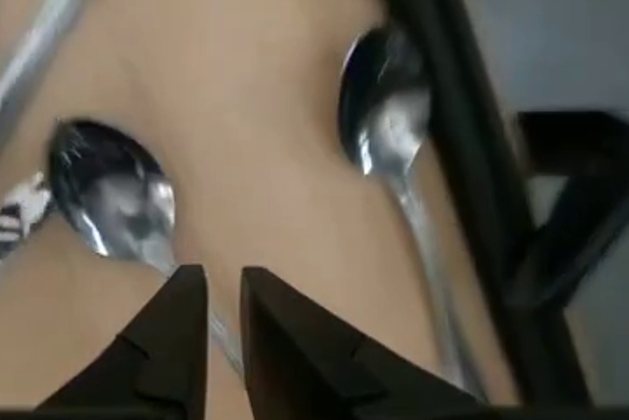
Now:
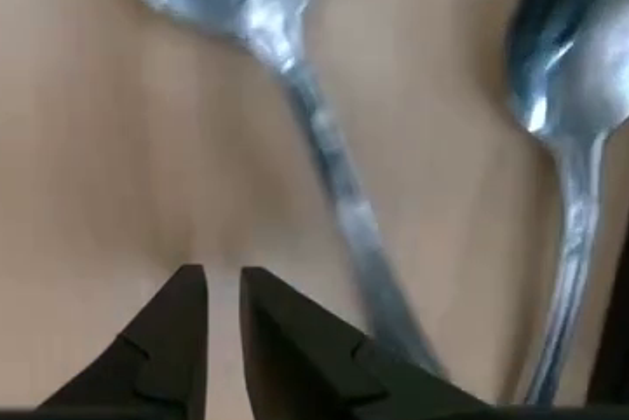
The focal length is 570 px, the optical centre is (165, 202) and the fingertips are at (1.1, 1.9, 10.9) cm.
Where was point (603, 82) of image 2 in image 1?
[393, 142]
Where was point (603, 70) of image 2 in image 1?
[389, 136]
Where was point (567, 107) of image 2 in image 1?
[380, 159]
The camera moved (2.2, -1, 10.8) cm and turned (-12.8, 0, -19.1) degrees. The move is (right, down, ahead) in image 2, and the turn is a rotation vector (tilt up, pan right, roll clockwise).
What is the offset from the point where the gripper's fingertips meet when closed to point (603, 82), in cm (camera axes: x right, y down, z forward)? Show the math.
Match in image 1: (393, 142)
Lens distortion: small
Without the rotation = (393, 142) rotated by (12.8, 0, 19.1) degrees = (430, 93)
Parallax in x = 430 - 603 = -173 px
Pixels from centre = 430 - 165 = 265 px
Depth = (focal length * move right - pixels from centre * move ahead) / parallax = (570 * 2.2 - 265 * 10.8) / (-173) = (1254 - 2862) / (-173) = -1608 / (-173) = 9.3 cm
Right of the camera: about 7.3 cm
Down from the camera: about -2.0 cm
Offset = (right, down, depth) - fingertips = (7.3, -2.0, 9.3) - (1.1, 1.9, 10.9) = (6.2, -3.9, -1.6) cm
Between the fingers? no
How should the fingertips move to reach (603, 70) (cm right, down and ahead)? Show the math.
Match in image 1: (389, 136)
Lens distortion: small
Without the rotation = (389, 136) rotated by (12.8, 0, 19.1) degrees = (428, 86)
Parallax in x = 428 - 603 = -175 px
Pixels from centre = 428 - 165 = 263 px
Depth = (focal length * move right - pixels from centre * move ahead) / parallax = (570 * 2.2 - 263 * 10.8) / (-175) = (1254 - 2840.4) / (-175) = -1586.4 / (-175) = 9.1 cm
Right of the camera = (x - centre x) * depth / focal length = (603 - 165) * 9.1 / 570 = 7.0 cm
Down from the camera = (y - centre y) * depth / focal length = (70 - 202) * 9.1 / 570 = -2.1 cm
Offset = (right, down, depth) - fingertips = (7.0, -2.1, 9.1) - (1.1, 1.9, 10.9) = (5.9, -4.0, -1.8) cm
Between the fingers? no
